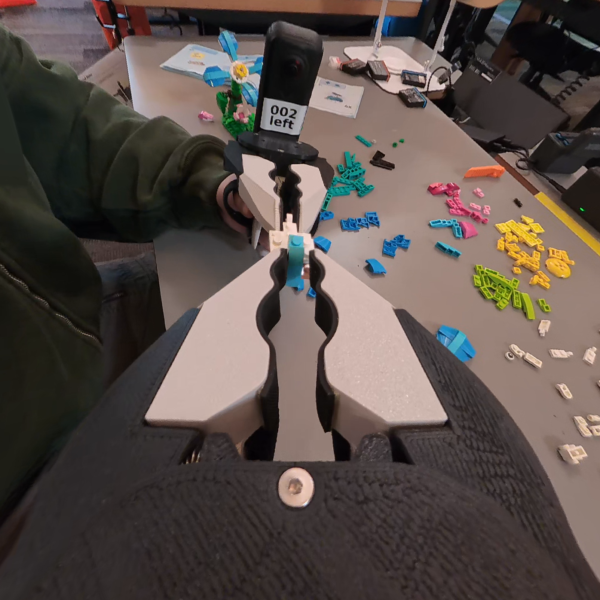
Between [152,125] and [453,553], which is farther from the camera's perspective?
[152,125]

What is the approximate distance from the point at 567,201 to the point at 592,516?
0.44 metres

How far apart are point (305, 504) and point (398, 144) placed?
58.2cm

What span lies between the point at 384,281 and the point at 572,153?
1.382ft

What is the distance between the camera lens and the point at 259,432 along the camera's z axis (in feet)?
0.86

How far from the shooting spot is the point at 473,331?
0.34 meters

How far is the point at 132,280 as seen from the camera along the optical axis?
0.46 m

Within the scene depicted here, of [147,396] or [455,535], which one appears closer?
[455,535]

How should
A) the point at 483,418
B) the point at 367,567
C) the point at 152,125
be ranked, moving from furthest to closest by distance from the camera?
the point at 152,125 → the point at 483,418 → the point at 367,567

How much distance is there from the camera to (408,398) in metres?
0.07

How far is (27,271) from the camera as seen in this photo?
0.26m

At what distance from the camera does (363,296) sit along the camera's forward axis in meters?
0.10

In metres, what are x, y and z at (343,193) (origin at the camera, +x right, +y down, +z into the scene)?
(0.063, -0.157, 0.424)

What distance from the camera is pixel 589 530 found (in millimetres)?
258

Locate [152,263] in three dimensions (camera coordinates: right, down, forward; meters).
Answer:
(-0.243, -0.063, 0.491)

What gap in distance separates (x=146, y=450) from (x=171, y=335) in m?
0.03

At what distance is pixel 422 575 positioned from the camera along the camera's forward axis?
0.04m

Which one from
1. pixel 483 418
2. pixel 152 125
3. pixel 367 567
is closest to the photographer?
pixel 367 567

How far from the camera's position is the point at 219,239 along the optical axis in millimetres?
360

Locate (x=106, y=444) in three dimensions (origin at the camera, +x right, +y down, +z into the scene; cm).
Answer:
(-3.9, 2.8, 6.2)

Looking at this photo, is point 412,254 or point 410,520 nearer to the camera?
point 410,520

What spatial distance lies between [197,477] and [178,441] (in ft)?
0.04

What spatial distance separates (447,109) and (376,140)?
34.9cm
